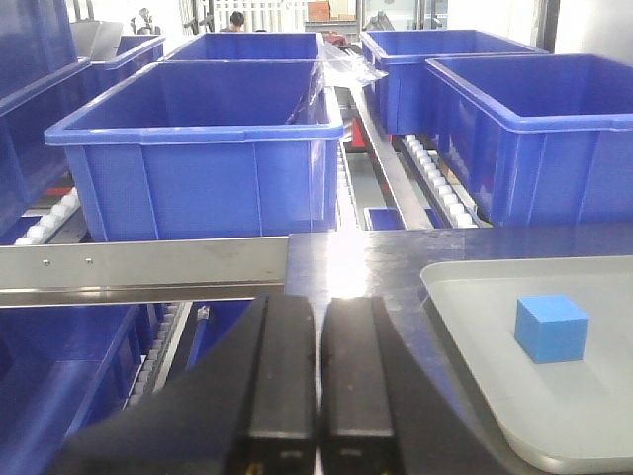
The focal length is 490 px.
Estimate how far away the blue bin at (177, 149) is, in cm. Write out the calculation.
Physical span ≈ 32.0 cm
Edge pixels: (66, 154), (337, 144)
Apparent span = √((337 - 66)² + (154 - 144)²) = 271 px
Distance from the camera = focal length × physical span / apparent span = 490 × 32.0 / 271 = 57.9 cm
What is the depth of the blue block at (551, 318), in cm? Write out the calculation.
Physical span ≈ 4.8 cm
Edge pixels: (551, 295), (551, 361)
Apparent span = 361 - 295 = 66 px
Distance from the camera = focal length × physical span / apparent span = 490 × 4.8 / 66 = 35.6 cm
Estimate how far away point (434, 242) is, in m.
0.579
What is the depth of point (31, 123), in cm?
76.6
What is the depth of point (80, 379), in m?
1.139
